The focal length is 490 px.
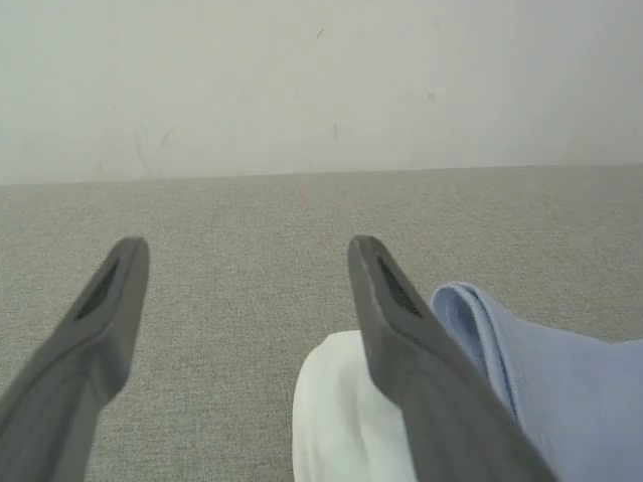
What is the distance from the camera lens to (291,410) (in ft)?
0.819

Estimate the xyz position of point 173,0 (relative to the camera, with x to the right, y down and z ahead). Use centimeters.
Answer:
(-17.2, -28.2, 54.6)

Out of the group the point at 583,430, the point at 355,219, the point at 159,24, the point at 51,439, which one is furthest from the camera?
the point at 159,24

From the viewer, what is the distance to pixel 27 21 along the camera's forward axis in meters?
0.530

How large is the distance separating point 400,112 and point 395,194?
0.831ft

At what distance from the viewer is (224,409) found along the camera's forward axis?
0.246 metres

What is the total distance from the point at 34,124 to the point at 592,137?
0.776 m

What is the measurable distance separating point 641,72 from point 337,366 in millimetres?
687

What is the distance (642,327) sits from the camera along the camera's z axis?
313 mm

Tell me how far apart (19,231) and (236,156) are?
0.333 m

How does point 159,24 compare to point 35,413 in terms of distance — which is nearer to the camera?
point 35,413

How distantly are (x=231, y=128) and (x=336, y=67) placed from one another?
157mm

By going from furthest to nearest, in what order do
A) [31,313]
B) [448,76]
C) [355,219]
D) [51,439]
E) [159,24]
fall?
[448,76] > [159,24] > [355,219] > [31,313] > [51,439]

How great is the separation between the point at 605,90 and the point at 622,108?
45mm

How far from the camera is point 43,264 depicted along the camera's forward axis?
0.342 metres

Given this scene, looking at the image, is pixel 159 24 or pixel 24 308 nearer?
pixel 24 308

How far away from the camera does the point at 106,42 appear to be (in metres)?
0.559

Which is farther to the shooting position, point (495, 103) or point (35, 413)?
point (495, 103)

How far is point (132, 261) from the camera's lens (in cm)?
9.0

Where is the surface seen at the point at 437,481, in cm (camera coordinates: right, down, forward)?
(1.5, 3.3, 7.0)

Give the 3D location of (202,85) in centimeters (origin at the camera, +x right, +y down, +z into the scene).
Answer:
(-15.1, -19.9, 60.7)

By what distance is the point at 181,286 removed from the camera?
32.0cm

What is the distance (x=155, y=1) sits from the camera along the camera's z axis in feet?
1.781
